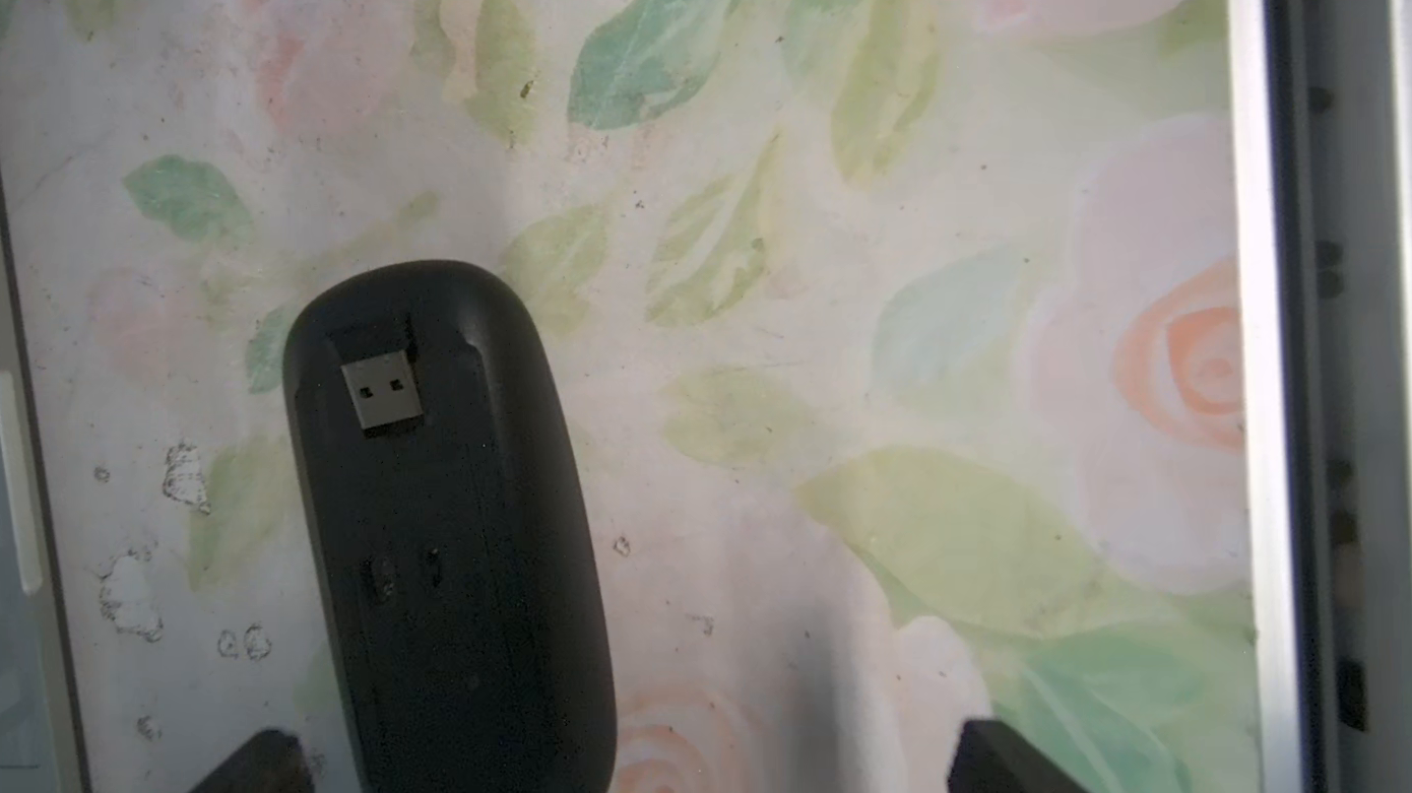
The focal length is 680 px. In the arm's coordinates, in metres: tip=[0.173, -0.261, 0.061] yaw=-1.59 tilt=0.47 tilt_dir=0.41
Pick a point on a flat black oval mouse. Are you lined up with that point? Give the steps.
Flat black oval mouse: at (459, 592)
Spot straight below the gripper: (683, 590)
Error right in the image: about -0.037 m
Error up in the image: about 0.007 m
Image right, in the arm's axes = (cos(yaw), sin(yaw)) = (cos(-1.59), sin(-1.59)) = (-0.019, -1.000)
Image up, in the arm's axes = (-sin(yaw), cos(yaw)) = (1.000, -0.019)
Move = error right * image right + error up * image up = -0.037 * (-0.019, -1.000) + 0.007 * (1.000, -0.019) = (0.008, 0.037) m
Goal = tip + move = (0.173, -0.261) + (0.008, 0.037) = (0.181, -0.224) m
Distance to move = sqrt(0.008^2 + 0.037^2) = 0.038 m
Lined up (within 0.02 m)? 0.038 >= 0.02, so no
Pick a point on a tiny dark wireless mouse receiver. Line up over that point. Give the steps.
Tiny dark wireless mouse receiver: at (385, 391)
Spot straight below the gripper: (683, 590)
Error right in the image: about -0.051 m
Error up in the image: about 0.042 m
Image right, in the arm's axes = (cos(yaw), sin(yaw)) = (cos(-1.59), sin(-1.59)) = (-0.019, -1.000)
Image up, in the arm's axes = (-sin(yaw), cos(yaw)) = (1.000, -0.019)
Move = error right * image right + error up * image up = -0.051 * (-0.019, -1.000) + 0.042 * (1.000, -0.019) = (0.043, 0.050) m
Goal = tip + move = (0.173, -0.261) + (0.043, 0.050) = (0.216, -0.211) m
Distance to move = sqrt(0.043^2 + 0.050^2) = 0.066 m
Lined up already (within 0.02 m)? 0.066 >= 0.02, so no
